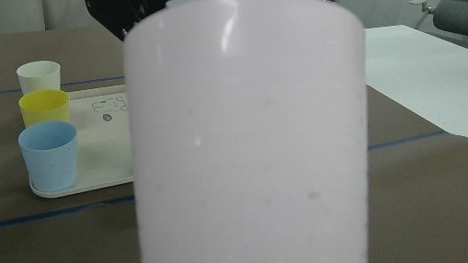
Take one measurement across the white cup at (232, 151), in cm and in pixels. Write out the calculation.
True span ≈ 7.9 cm
Edges: (134, 153), (366, 149)
Apparent span = sqrt((366 - 134)^2 + (153 - 149)^2) = 232 px
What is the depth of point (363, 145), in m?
0.14
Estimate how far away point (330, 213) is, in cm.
13.1
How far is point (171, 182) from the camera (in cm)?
13.7
